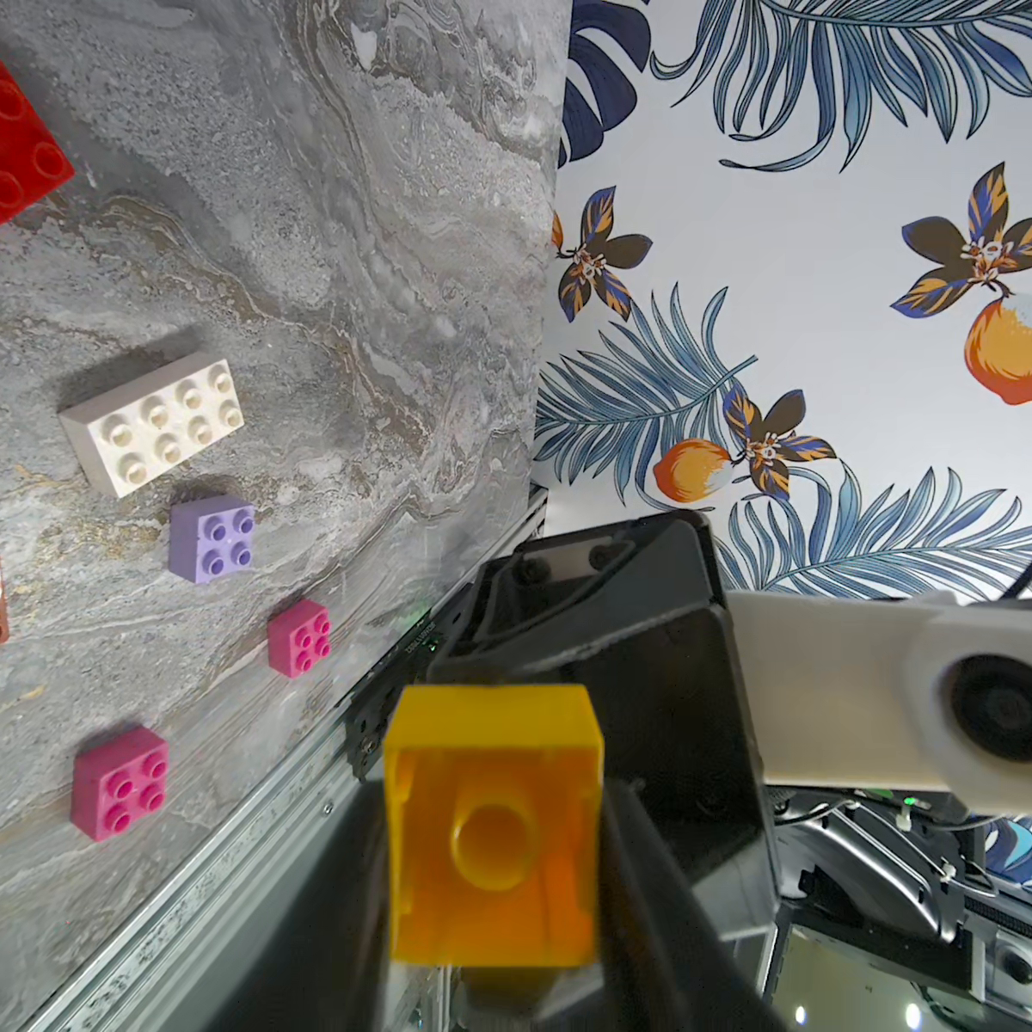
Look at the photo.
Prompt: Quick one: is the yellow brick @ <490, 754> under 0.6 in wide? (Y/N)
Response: N

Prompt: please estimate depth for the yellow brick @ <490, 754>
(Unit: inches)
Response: 3.4 in

